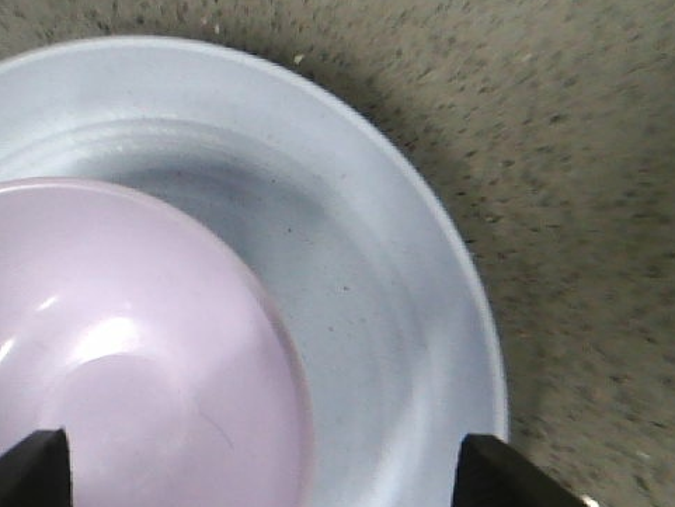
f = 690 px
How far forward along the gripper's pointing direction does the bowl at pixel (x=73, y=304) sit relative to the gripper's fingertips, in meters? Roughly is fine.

0.11 m

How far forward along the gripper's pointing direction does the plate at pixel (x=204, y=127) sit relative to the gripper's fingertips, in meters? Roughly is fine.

0.13 m

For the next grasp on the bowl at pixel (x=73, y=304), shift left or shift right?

left

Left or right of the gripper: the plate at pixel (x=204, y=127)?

left

